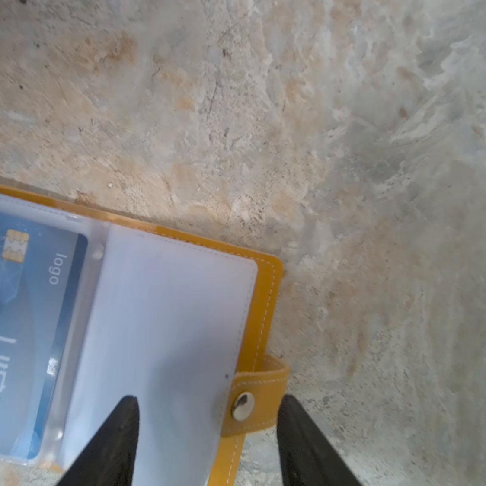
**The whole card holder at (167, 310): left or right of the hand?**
left

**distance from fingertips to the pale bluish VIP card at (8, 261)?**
0.090 m

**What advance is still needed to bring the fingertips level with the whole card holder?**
0.037 m

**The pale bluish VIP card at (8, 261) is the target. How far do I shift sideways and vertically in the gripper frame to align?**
0.075 m to the left, 0.031 m up

